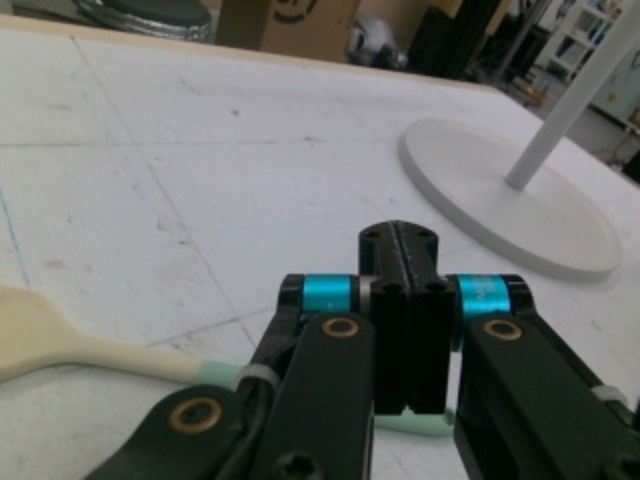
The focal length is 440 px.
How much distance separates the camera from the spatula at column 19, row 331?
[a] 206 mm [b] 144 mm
b
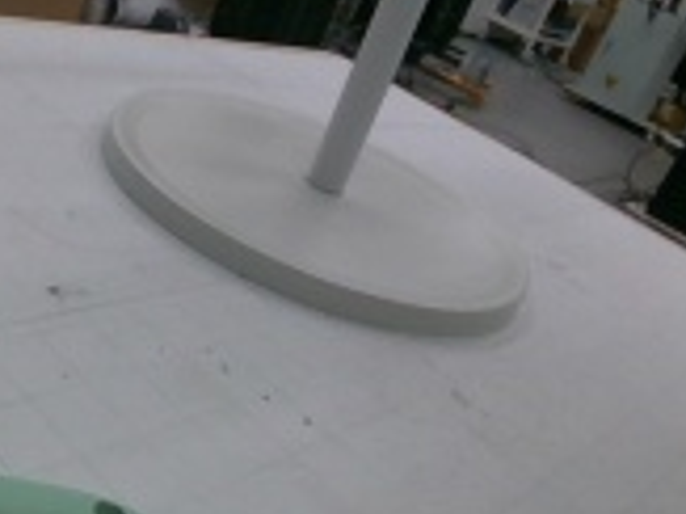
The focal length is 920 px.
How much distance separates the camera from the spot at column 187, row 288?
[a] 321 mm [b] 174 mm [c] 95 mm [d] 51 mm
a
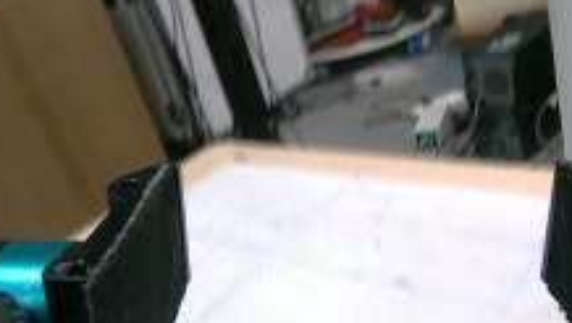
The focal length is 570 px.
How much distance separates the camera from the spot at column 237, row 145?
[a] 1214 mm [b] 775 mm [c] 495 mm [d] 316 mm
b
